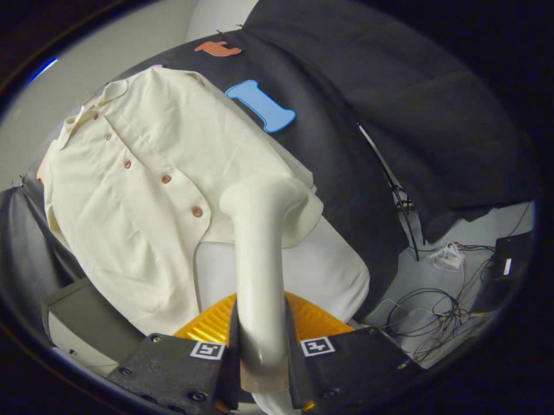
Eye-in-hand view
From the viewpoint of this photo, pixel 209,128 is 25 cm away.
From the viewpoint of this photo, pixel 285,100 is 66 cm away.
From the viewpoint of this photo, pixel 206,123 is 25 cm away.
From the viewpoint of this photo, pixel 379,99 is 57 cm away.
